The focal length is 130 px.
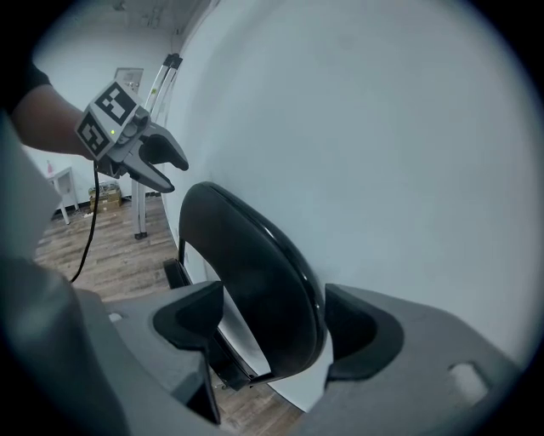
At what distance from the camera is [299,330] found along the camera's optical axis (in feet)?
0.488

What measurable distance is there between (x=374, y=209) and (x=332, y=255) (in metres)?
0.059

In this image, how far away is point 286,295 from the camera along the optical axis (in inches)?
5.76

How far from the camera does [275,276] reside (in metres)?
0.130

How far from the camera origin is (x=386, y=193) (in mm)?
78

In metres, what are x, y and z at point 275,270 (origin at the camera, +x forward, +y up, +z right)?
(0.132, -0.054, 0.002)

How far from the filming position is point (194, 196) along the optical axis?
7.12 inches

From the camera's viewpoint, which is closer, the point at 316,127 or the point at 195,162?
the point at 316,127

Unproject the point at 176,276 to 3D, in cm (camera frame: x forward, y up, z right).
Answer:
(27.1, -14.8, -25.5)

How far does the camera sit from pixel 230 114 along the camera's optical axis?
0.610 feet

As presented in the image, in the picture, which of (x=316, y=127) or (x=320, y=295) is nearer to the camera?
(x=316, y=127)

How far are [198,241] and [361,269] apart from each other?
0.759ft

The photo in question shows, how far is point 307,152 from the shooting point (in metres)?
0.117

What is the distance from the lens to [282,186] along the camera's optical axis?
0.145m

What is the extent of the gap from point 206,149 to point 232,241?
0.258 meters

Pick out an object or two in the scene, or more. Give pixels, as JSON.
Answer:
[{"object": "backrest", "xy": [254, 281]}, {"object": "metal stand", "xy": [157, 93]}]

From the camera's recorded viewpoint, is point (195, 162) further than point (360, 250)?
Yes

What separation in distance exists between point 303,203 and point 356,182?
0.056 m
